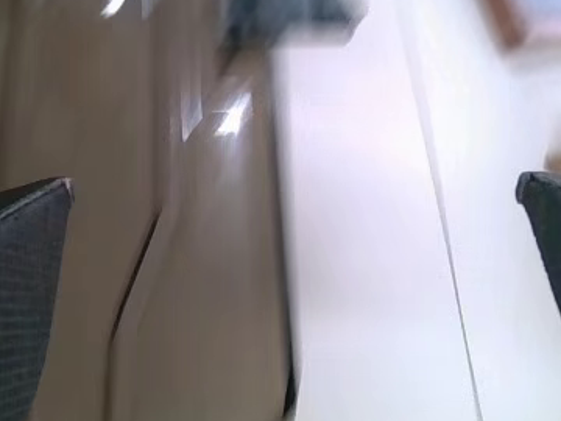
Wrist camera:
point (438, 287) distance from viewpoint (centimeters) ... 29.1
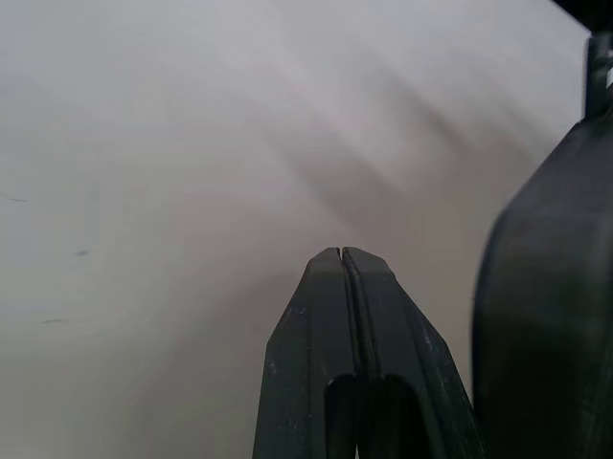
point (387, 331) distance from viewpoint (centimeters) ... 6.5
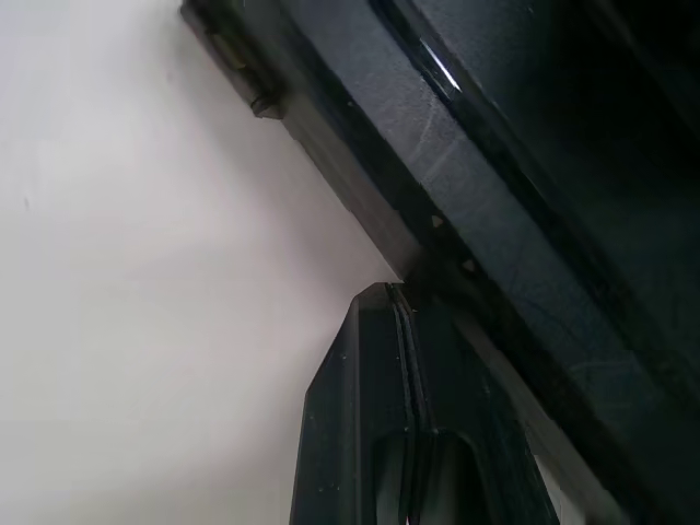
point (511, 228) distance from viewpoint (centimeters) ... 7.0
